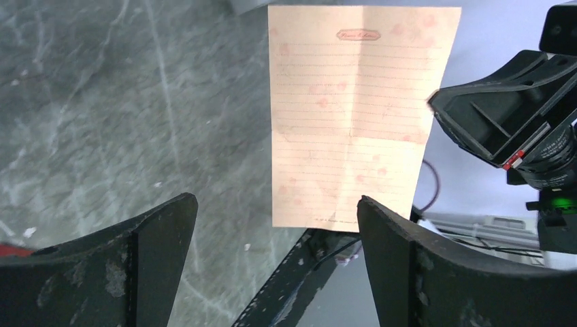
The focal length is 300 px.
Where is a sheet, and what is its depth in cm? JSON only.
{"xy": [359, 56], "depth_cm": 23.3}
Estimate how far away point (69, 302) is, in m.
0.063
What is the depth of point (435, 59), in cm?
22.4
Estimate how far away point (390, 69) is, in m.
0.234
